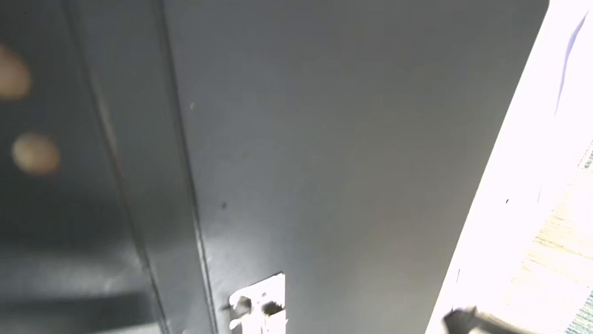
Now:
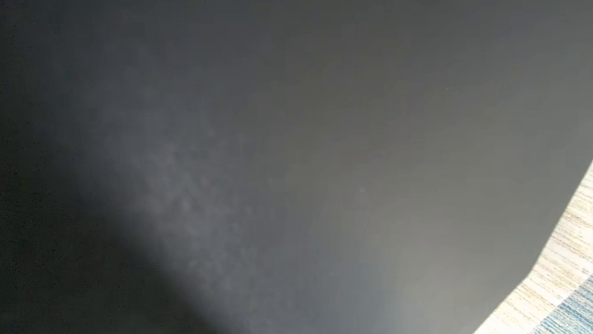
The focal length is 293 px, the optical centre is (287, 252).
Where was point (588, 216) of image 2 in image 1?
[571, 244]
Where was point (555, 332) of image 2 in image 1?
out of view
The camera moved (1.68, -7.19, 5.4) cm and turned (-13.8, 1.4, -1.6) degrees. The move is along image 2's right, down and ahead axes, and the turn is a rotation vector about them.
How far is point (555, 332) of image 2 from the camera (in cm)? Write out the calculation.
Match in image 1: out of view, so can't triangulate
Depth ≈ 51.9 cm
